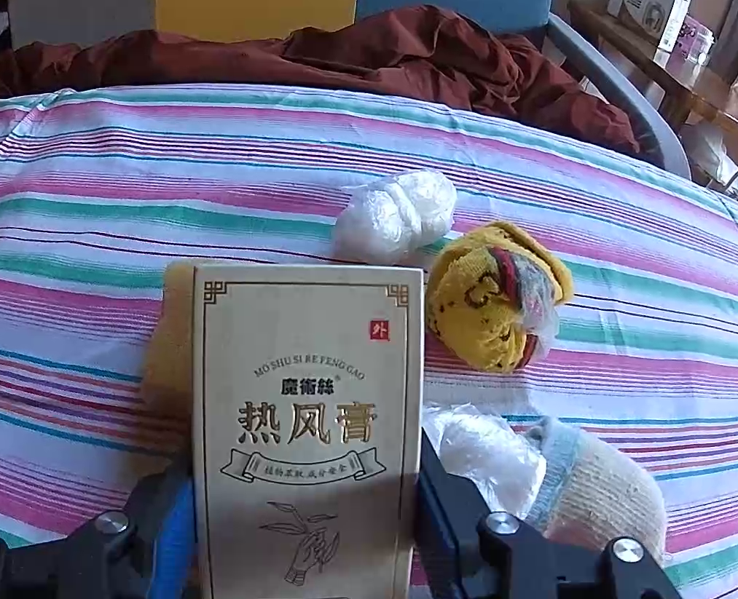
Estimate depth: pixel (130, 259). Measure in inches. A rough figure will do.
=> About 8 inches.
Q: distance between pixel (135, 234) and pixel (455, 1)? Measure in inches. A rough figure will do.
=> Somewhere around 30 inches.
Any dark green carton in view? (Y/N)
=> N.
